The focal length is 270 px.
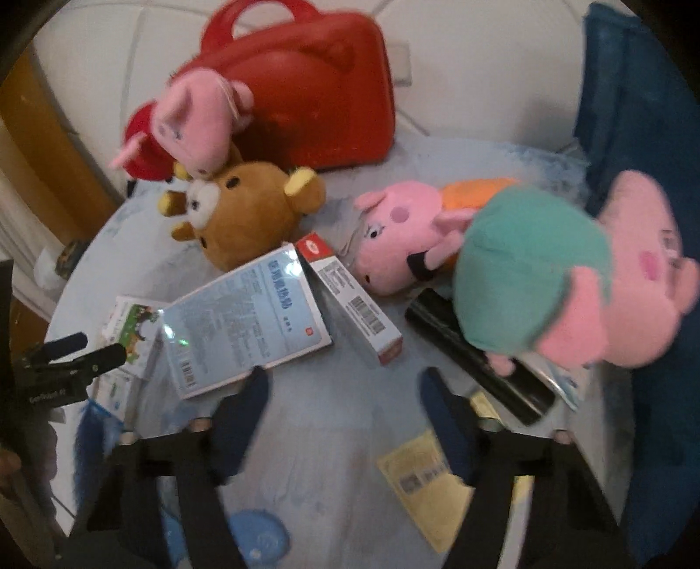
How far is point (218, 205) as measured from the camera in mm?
215

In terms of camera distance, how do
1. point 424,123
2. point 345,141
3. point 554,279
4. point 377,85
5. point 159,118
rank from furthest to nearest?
point 424,123, point 345,141, point 377,85, point 159,118, point 554,279

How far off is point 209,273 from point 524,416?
36.8cm

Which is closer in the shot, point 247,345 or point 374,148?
point 247,345

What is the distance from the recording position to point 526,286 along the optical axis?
0.373 ft

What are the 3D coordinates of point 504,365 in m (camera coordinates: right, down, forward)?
(0.111, 0.046, 0.159)

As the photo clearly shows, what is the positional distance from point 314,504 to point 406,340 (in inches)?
6.42

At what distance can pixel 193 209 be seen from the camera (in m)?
0.216

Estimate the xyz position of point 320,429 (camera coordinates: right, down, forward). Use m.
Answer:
(-0.019, 0.108, 0.204)

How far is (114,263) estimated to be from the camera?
0.399m

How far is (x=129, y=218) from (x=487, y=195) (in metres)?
0.707

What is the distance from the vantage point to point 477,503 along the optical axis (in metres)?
0.044

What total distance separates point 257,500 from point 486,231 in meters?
0.265

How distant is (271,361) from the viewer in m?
0.223

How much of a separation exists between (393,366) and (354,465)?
0.089 m

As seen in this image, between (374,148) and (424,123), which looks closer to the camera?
(374,148)

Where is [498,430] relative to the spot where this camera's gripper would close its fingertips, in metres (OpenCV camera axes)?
(0.049, 0.006, -0.060)

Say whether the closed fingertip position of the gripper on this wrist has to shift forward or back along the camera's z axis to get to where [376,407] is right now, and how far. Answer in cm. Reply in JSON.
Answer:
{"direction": "forward", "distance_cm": 7.7}

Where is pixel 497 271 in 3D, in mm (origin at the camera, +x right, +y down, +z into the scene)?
(81, -14, 126)

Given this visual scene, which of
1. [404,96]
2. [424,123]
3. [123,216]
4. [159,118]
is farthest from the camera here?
[123,216]

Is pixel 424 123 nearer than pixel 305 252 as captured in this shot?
No

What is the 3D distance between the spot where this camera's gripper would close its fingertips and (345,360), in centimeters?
10.3

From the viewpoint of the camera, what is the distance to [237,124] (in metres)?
0.194

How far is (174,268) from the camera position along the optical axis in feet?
1.102

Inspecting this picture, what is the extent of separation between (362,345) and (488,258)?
13.7cm

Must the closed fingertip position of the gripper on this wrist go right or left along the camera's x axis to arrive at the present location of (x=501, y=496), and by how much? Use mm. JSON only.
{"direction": "right", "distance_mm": 37}

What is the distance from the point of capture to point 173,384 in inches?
9.70
